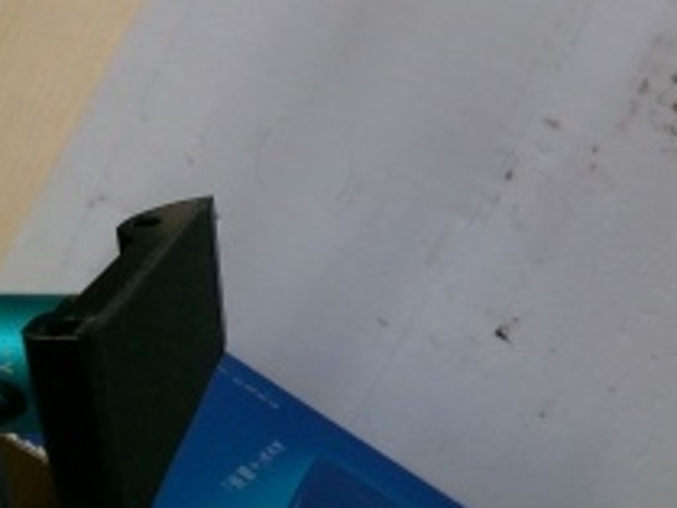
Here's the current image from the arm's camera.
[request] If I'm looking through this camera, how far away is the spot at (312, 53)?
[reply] Approximately 35.3 cm.
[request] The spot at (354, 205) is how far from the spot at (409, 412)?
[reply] Approximately 10.6 cm.
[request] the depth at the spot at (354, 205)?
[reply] Approximately 35.1 cm.
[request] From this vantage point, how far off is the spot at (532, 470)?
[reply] Approximately 33.5 cm.
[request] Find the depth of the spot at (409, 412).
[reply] Approximately 34.8 cm.
